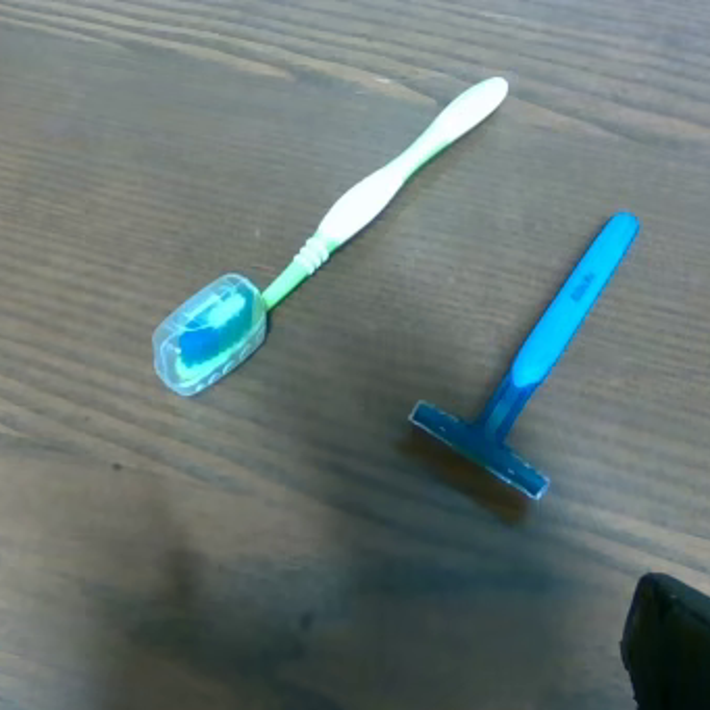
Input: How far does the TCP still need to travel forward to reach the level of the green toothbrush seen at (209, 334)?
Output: Looks like 111 millimeters.
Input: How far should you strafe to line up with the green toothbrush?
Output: Probably 23 millimeters left.
